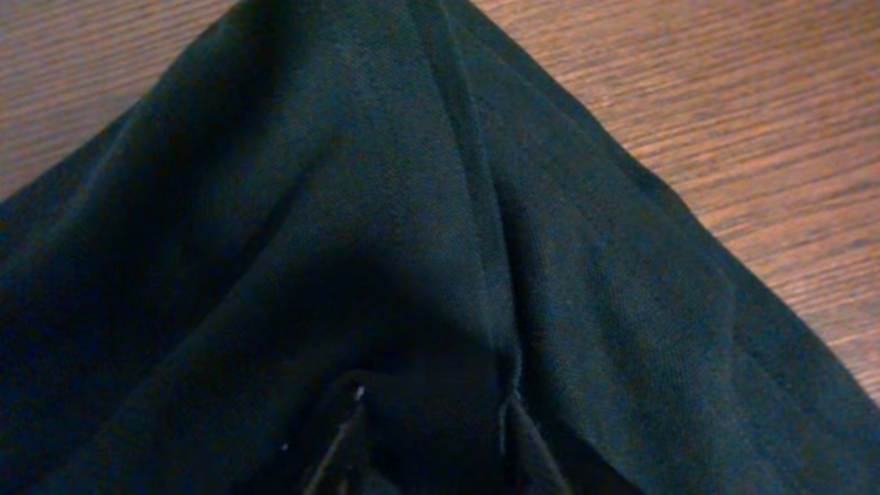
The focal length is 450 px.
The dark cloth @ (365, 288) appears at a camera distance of 10.7 cm.
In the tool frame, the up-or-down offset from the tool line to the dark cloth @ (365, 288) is 1.7 cm up.
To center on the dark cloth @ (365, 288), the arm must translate left.
